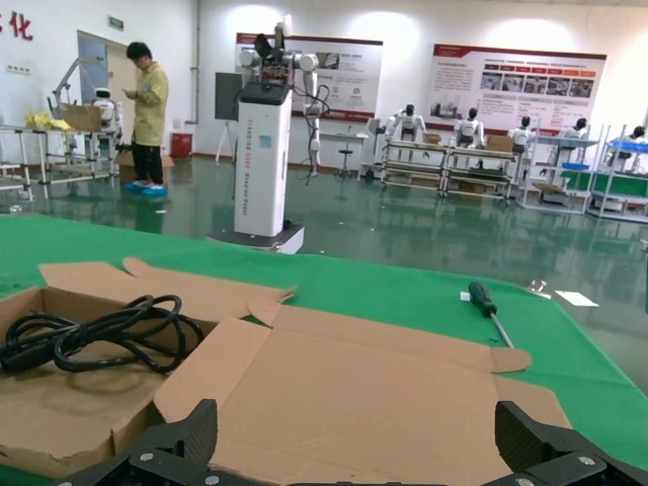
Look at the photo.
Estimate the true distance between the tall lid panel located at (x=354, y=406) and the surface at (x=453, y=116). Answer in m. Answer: 6.49
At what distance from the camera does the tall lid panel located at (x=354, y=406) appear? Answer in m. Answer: 0.36
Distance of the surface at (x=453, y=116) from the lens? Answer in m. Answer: 6.16
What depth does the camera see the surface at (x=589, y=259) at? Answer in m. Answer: 3.72
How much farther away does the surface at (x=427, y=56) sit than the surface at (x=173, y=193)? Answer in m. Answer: 1.34
